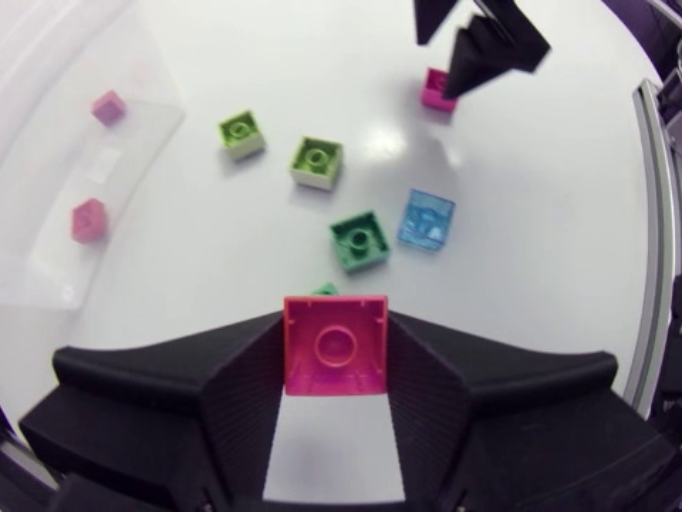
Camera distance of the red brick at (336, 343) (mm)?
Roughly 101 millimeters from the viewpoint.
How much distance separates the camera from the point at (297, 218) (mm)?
It's roughly 235 millimeters from the lens.
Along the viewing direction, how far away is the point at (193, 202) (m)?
Close to 0.244 meters.
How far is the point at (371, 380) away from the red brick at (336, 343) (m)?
Best guess: 0.017 meters.
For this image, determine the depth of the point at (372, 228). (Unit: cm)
21.5 centimeters, roughly.
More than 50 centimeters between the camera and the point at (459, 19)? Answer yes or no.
No
